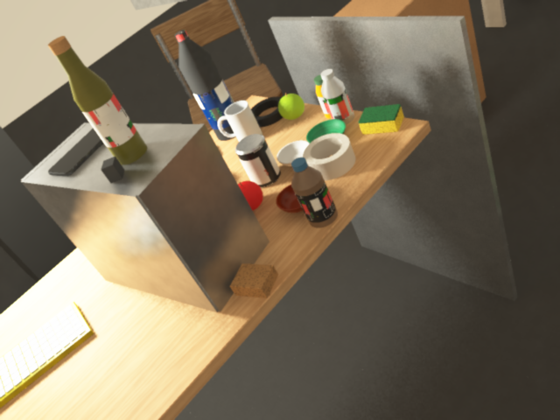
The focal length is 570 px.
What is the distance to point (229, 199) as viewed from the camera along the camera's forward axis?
3.561ft

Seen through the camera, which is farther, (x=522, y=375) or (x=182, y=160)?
(x=522, y=375)

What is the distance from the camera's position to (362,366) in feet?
6.27

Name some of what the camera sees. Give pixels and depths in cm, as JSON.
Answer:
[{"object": "mug", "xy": [240, 121], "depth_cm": 147.5}, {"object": "box", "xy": [254, 280], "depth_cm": 108.2}, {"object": "phone", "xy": [77, 155], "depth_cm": 110.3}, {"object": "bottle", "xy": [312, 194], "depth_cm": 111.2}]

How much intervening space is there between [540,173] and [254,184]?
4.805 ft

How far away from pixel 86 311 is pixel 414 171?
40.95 inches

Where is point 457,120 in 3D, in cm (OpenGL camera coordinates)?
(46.4, 23.5, -148.8)

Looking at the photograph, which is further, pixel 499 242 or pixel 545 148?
pixel 545 148

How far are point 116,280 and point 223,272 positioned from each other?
314mm

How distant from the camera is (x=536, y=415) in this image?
1.58 meters

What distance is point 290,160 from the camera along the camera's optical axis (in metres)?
1.39

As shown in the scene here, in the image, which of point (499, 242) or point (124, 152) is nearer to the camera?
point (124, 152)

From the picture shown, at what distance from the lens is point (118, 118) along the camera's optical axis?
0.97 metres

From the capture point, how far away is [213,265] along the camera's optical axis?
106.9 cm

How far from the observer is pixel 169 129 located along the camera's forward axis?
105.1 cm

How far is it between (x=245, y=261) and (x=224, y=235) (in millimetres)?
86

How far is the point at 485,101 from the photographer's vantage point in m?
2.73

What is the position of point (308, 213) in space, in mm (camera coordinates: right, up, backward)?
(57, -6, -1149)
